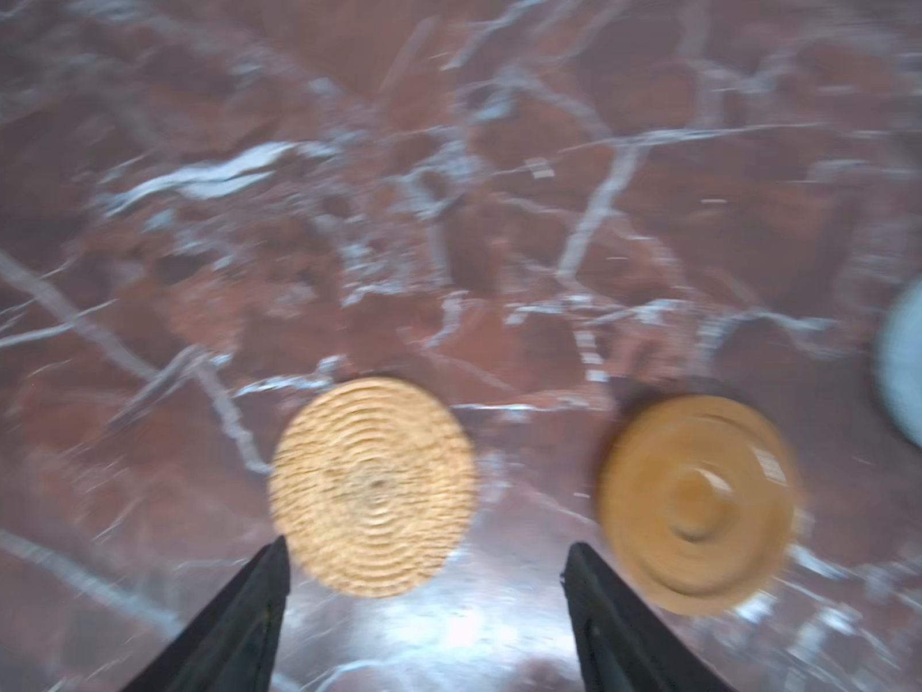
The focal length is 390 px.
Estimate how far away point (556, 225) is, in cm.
21.6
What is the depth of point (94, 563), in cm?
20.3
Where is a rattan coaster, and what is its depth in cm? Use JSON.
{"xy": [372, 479], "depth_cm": 20.5}
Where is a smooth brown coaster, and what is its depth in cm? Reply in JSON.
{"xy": [699, 477], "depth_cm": 20.9}
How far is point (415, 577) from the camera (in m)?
0.20
